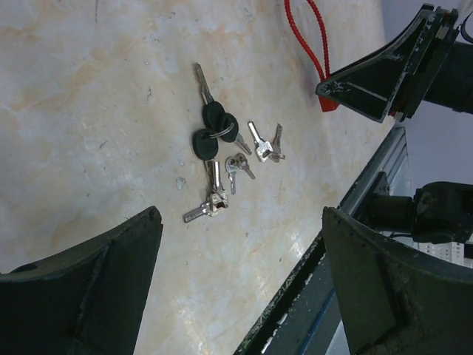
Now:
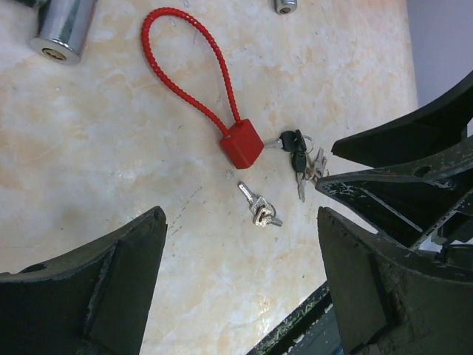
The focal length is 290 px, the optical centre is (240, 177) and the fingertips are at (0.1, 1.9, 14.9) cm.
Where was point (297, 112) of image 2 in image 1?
[253, 82]
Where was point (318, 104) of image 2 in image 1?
[276, 65]
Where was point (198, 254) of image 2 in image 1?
[159, 284]
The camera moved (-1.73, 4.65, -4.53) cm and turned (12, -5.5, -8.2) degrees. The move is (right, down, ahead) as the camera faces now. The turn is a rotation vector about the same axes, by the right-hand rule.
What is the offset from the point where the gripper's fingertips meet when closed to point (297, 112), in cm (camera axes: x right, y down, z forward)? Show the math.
Match in image 1: (253, 82)
Lens distortion: small
With the camera's turn undone = (253, 82) rotated by (-12, 5.5, 8.2) degrees = (289, 150)
Shift in y = 150 - 112 = 38 px
Pixels from centre = 150 - 177 = -27 px
Depth = (focal length * move down - pixels from centre * move ahead) / shift = (290 * 4.65 - (-27) * (-4.53)) / 38 = (1348.5 - 122.31) / 38 = 1226.19 / 38 = 32.3 cm
Right of the camera = (x - centre x) * depth / focal length = (297 - 240) * 32.3 / 290 = 6.3 cm
Down from the camera = (y - centre y) * depth / focal length = (112 - 177) * 32.3 / 290 = -7.2 cm
Offset = (right, down, depth) - fingertips = (6.3, -7.2, 32.3) - (0.1, 1.9, 14.9) = (6.2, -9.1, 17.4) cm
Between the fingers? no
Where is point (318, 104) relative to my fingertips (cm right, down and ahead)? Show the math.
Match in image 1: (276, 65)
Lens distortion: small
With the camera's turn undone = (276, 65) rotated by (-12, 5.5, 8.2) degrees = (313, 137)
Shift in y = 137 - 104 = 33 px
Pixels from centre = 137 - 177 = -40 px
Depth = (focal length * move down - pixels from centre * move ahead) / shift = (290 * 4.65 - (-40) * (-4.53)) / 33 = (1348.5 - 181.2) / 33 = 1167.3 / 33 = 35.4 cm
Right of the camera = (x - centre x) * depth / focal length = (318 - 240) * 35.4 / 290 = 9.5 cm
Down from the camera = (y - centre y) * depth / focal length = (104 - 177) * 35.4 / 290 = -8.9 cm
Offset = (right, down, depth) - fingertips = (9.5, -8.9, 35.4) - (0.1, 1.9, 14.9) = (9.4, -10.8, 20.5) cm
Between the fingers? no
